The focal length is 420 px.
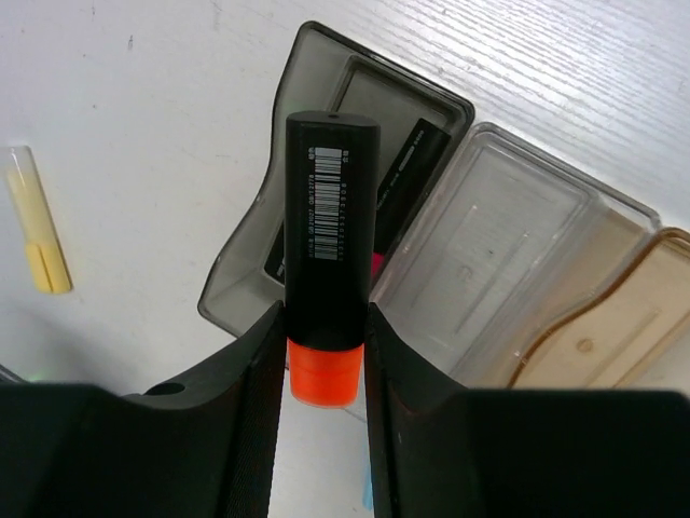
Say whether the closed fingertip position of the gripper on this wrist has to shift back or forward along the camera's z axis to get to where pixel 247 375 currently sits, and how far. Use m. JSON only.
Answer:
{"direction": "back", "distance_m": 0.064}

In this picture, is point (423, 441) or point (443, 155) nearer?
point (423, 441)

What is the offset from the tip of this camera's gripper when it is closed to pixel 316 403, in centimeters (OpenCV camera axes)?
(-0.4, 3.3, 0.4)

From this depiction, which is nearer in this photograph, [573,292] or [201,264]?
[573,292]

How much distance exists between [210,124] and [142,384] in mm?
236

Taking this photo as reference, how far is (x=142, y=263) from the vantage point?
0.321m

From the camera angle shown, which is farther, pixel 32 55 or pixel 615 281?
pixel 32 55

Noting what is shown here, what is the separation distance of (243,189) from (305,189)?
175 millimetres

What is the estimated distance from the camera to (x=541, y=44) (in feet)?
0.665

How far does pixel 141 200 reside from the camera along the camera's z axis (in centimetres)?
30.1

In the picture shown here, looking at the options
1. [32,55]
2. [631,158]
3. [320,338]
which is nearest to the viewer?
[320,338]

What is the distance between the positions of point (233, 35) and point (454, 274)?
0.191 metres

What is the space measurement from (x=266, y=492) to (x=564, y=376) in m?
0.219

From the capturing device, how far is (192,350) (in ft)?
1.102

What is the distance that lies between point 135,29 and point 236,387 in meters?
0.272

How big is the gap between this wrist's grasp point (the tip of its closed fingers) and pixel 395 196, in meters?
0.097

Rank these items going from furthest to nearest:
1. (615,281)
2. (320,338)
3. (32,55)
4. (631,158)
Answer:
(32,55), (615,281), (631,158), (320,338)

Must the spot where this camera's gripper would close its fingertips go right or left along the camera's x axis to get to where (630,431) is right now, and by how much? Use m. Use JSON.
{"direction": "right", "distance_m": 0.028}

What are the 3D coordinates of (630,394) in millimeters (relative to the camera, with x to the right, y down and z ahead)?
(23, 10, 34)

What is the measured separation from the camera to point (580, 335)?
244 mm

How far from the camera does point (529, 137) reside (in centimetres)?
21.7

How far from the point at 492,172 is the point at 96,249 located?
0.972 ft

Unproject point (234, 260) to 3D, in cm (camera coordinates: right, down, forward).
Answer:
(-7.3, -0.3, 27.8)

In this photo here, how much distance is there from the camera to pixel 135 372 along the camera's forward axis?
36.4 centimetres

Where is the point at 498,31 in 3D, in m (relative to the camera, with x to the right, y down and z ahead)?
(0.075, -0.115, 0.206)

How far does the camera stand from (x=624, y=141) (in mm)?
206

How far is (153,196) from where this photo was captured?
11.70 inches
